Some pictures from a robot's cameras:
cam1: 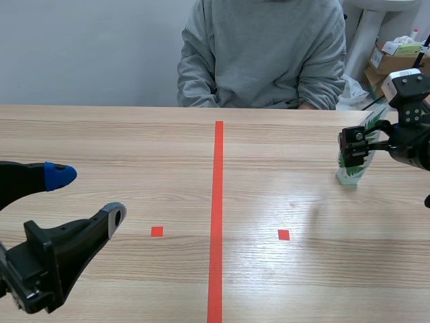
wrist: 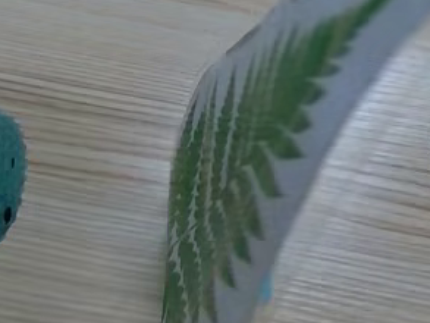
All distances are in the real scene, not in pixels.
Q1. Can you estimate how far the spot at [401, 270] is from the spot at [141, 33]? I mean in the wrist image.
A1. about 0.147m

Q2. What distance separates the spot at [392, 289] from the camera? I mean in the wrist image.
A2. about 0.220m

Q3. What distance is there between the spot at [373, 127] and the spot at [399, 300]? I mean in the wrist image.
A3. about 0.072m

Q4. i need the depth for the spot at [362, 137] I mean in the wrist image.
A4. about 0.241m

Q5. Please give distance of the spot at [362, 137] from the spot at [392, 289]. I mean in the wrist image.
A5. about 0.064m

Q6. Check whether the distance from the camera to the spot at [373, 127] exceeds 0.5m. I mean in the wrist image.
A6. no

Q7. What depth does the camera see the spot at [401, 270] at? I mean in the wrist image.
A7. about 0.223m

